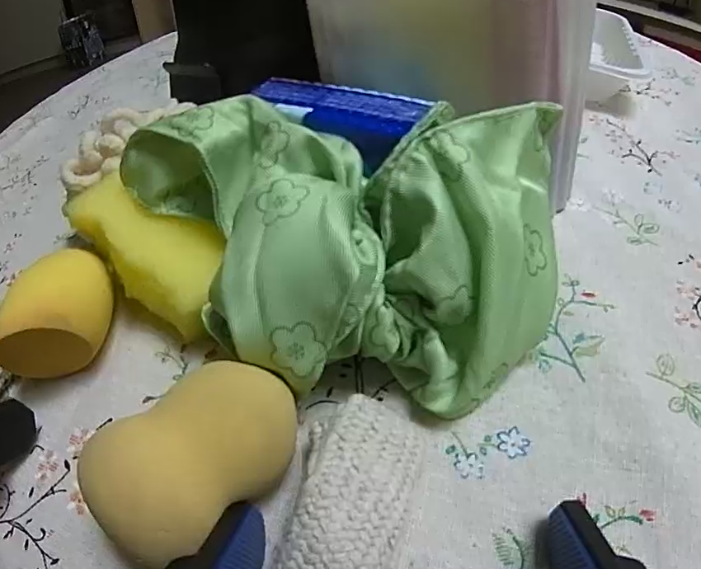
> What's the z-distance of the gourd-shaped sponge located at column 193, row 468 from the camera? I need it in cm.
9.8 centimeters
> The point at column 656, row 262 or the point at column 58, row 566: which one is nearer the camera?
the point at column 58, row 566
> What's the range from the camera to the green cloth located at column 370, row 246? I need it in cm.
11.8 centimeters
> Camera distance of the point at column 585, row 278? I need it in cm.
16.9 centimeters
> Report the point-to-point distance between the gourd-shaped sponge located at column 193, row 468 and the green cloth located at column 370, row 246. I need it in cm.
6.3 centimeters
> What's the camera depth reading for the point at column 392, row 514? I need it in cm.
10.1 centimeters
